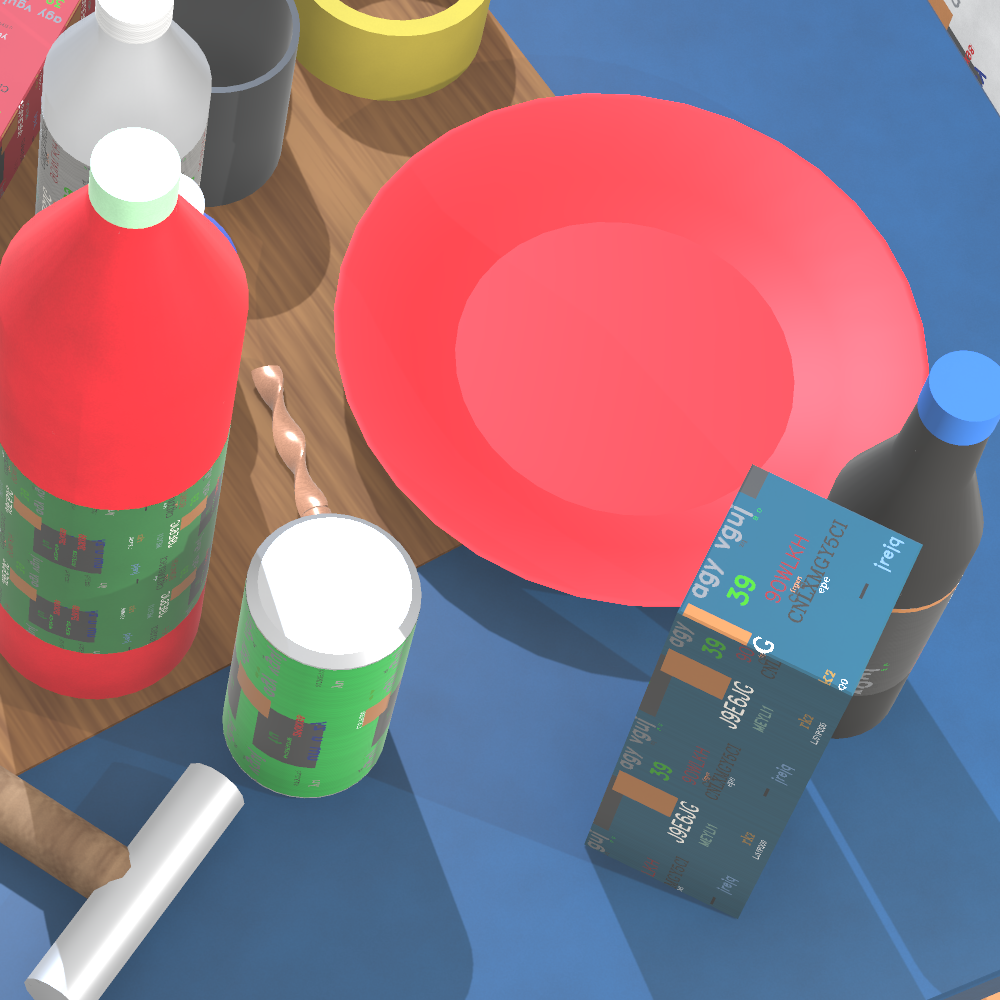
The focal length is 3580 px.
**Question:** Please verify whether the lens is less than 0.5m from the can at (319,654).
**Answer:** No.

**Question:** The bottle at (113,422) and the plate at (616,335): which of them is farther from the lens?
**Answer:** My answer is the plate.

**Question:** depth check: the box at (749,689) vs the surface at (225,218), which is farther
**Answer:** The surface at (225,218) is further.

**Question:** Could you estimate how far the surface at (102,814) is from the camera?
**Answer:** Roughly 1.41m from the viewpoint.

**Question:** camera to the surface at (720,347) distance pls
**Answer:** Its depth is about 1.55m.

